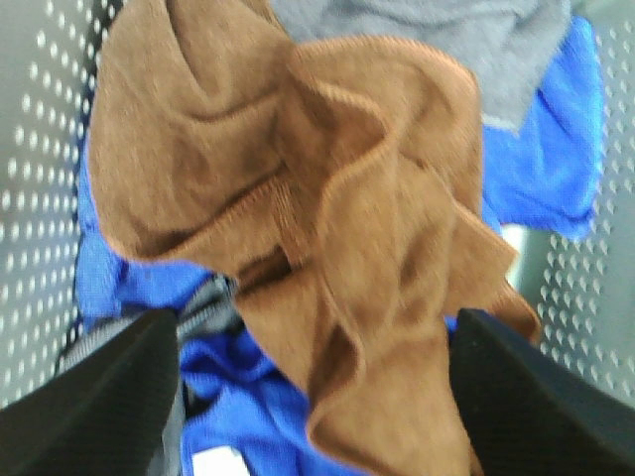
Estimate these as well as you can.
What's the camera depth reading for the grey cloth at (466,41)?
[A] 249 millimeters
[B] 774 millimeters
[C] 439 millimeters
A
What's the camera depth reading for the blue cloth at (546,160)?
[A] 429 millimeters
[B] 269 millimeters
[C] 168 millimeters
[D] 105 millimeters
B
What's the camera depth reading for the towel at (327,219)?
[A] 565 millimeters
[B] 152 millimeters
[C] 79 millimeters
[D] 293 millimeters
B
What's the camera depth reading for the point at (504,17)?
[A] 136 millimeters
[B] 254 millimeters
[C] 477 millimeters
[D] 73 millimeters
B
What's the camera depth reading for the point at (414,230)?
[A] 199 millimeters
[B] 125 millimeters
A
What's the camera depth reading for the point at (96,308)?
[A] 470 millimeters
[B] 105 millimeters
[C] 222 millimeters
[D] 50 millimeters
C
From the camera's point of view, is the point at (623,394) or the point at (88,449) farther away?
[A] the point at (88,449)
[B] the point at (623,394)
B
